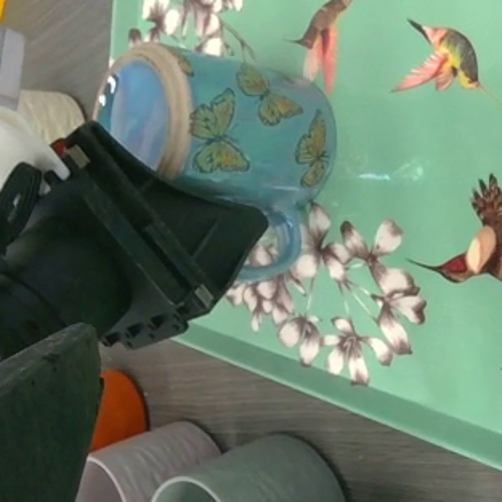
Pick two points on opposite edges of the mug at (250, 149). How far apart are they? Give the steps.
True span: about 12.7 cm
Opposite edges: (154, 42), (304, 209)
Span in the image = sqrt((304 - 154)^2 + (209 - 42)^2) = 224 px
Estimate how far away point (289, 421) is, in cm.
45.7
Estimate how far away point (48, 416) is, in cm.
12.0
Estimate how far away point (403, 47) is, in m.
0.380
